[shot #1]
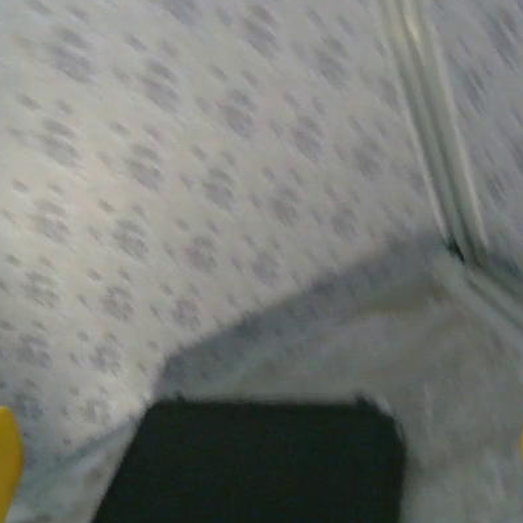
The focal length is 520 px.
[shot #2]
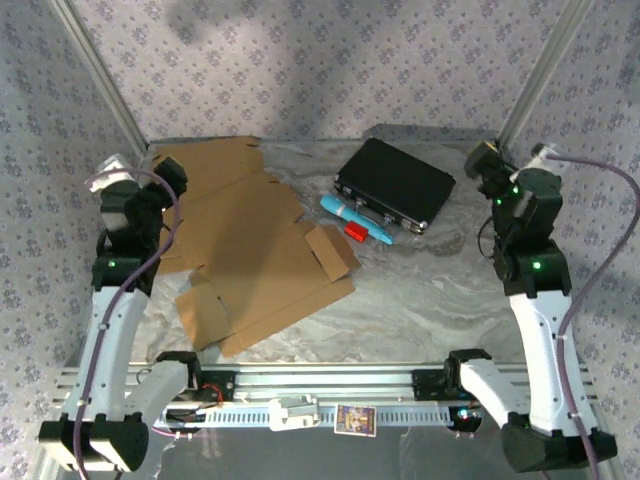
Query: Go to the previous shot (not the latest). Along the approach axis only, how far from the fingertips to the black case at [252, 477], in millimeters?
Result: Around 261 millimeters to go.
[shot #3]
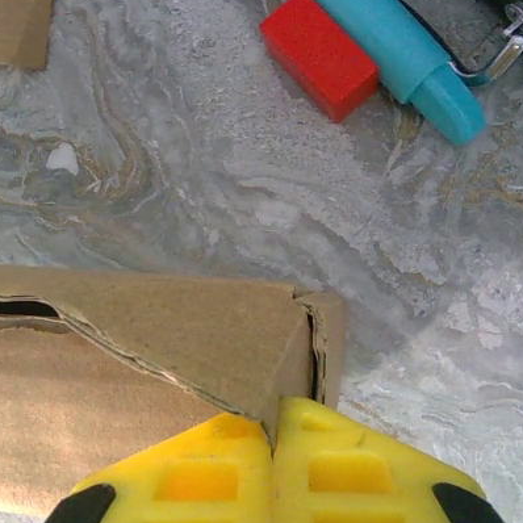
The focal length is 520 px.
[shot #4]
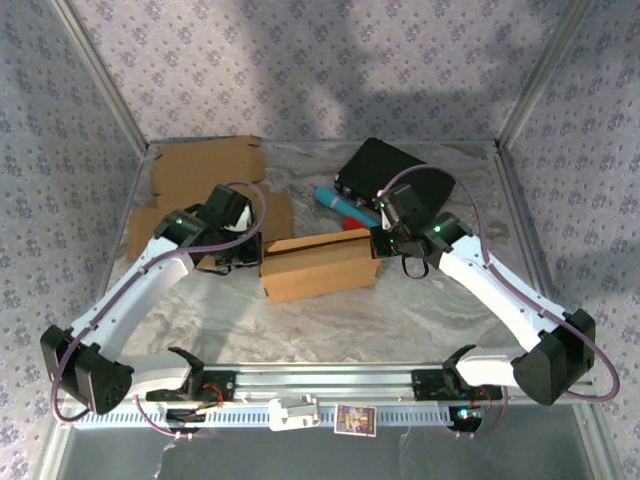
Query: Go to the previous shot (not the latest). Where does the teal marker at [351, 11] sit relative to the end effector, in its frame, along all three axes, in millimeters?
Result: Move 41 millimeters to the right, 64 millimeters up and 206 millimeters forward.
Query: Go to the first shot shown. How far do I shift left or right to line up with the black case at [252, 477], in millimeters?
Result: Around 13 millimeters to the left.
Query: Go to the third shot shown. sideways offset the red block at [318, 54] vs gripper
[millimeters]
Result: Roughly 25 millimeters to the right.
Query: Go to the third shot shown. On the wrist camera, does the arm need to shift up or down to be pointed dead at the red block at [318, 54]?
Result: Needs to go up.
